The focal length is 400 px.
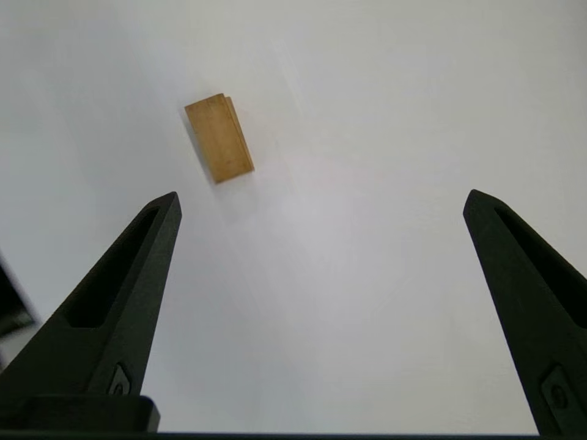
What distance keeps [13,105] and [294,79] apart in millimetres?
235

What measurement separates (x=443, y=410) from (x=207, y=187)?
340 millimetres

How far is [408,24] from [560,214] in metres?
0.257

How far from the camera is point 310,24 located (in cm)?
35.5

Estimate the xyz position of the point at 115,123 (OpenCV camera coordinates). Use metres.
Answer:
(-0.151, -0.082, 0.331)

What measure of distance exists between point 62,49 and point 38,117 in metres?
0.059

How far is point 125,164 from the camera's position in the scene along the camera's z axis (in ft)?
1.103

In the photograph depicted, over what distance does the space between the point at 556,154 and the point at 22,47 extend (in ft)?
1.673

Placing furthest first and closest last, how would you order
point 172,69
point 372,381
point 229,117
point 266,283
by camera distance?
point 372,381 > point 266,283 > point 172,69 > point 229,117

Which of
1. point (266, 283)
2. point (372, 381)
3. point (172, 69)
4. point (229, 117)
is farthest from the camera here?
point (372, 381)

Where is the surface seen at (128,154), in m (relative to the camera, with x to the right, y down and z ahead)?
(-0.142, -0.056, 0.336)

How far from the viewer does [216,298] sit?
0.363 metres

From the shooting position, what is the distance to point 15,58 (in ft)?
1.023

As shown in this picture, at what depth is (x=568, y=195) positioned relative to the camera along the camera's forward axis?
42.5 cm

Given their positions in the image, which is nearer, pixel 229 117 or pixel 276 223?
pixel 229 117

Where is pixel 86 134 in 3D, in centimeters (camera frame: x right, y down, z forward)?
(-17.4, -7.2, 32.8)

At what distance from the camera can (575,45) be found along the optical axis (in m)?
0.401

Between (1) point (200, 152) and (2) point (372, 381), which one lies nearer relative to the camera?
(1) point (200, 152)

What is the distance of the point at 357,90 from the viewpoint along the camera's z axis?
370 mm

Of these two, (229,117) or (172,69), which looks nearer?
(229,117)

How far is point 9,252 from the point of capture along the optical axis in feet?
1.062

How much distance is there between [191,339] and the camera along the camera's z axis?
1.187 ft

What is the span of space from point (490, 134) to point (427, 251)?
13.4 centimetres
